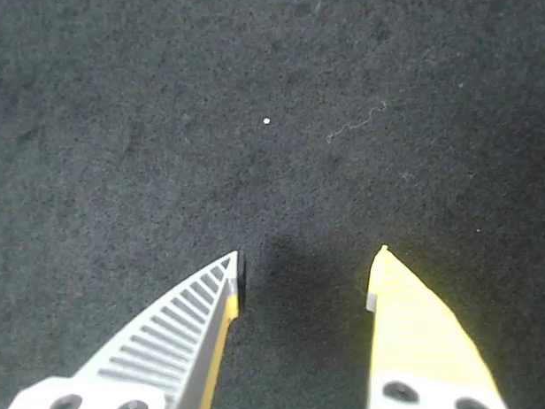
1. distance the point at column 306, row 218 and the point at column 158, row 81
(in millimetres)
68 millimetres
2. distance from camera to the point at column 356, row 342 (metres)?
0.135 metres
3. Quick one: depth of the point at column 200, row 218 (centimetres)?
13.6 centimetres
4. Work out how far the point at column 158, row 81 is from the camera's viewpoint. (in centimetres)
13.5 centimetres
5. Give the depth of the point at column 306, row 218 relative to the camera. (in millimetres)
135 millimetres
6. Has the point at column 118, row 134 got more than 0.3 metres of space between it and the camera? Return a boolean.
false
